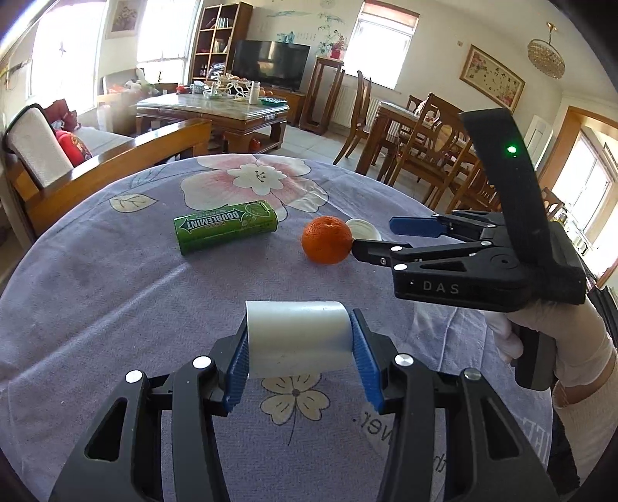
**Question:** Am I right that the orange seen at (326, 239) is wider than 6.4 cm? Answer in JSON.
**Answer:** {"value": false}

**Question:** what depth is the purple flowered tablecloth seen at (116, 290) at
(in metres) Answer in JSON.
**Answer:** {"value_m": 0.12}

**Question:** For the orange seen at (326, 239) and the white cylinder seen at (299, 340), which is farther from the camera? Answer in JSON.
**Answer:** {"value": "orange"}

